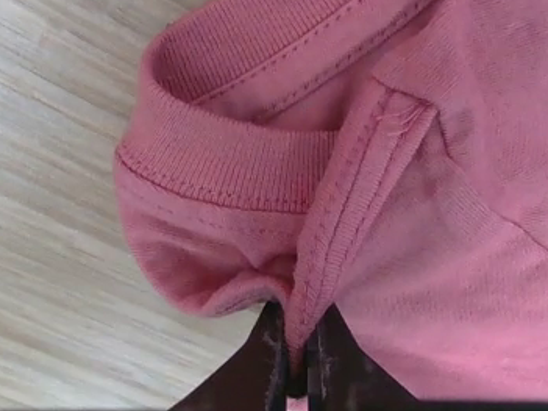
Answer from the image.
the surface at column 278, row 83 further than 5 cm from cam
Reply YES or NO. YES
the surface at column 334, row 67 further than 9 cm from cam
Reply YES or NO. YES
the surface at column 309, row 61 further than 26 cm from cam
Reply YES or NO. NO
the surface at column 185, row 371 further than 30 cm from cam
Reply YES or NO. NO
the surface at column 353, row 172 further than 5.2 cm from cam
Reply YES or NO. YES
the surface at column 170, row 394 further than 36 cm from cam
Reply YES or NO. NO
